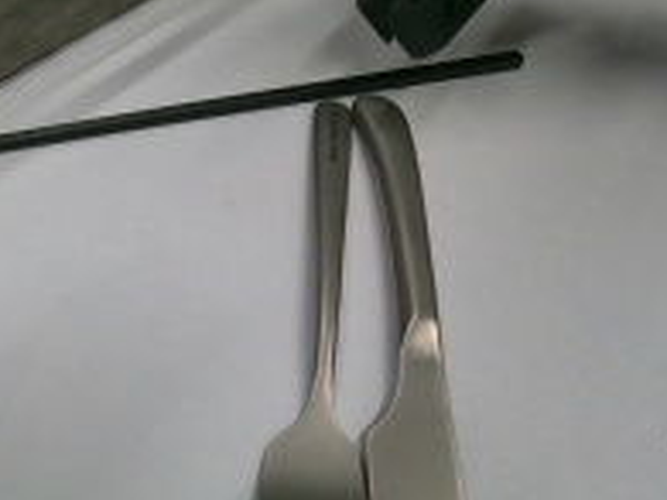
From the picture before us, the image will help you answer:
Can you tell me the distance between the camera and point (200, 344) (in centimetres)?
18.2

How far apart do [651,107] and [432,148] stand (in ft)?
0.36

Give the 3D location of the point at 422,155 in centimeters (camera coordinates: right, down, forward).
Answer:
(3.0, -3.2, 26.1)

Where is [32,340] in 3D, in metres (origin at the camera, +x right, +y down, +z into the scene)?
(-0.073, 0.022, 0.172)

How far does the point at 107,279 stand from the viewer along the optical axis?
0.19 metres

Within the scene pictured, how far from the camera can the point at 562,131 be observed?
0.29 metres

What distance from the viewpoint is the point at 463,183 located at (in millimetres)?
254

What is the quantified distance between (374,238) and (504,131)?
86 mm

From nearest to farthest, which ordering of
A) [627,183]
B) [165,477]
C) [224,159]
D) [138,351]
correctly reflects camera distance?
[165,477] → [138,351] → [224,159] → [627,183]

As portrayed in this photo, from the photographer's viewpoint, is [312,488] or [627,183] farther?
[627,183]

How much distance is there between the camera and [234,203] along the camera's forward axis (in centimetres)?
22.2

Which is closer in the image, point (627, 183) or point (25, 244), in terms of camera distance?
point (25, 244)

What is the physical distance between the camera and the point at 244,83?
0.27 m

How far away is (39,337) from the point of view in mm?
173

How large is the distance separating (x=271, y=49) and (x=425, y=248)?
118 millimetres

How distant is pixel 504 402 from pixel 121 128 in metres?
0.14

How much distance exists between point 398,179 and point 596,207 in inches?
2.75

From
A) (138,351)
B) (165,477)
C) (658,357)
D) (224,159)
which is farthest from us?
(224,159)

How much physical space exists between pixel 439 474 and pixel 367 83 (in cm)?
16.1

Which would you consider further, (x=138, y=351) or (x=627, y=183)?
(x=627, y=183)

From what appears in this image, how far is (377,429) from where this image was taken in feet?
0.57

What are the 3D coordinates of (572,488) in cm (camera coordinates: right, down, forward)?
(5.4, 5.5, 17.7)

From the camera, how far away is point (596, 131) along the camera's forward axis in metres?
0.29
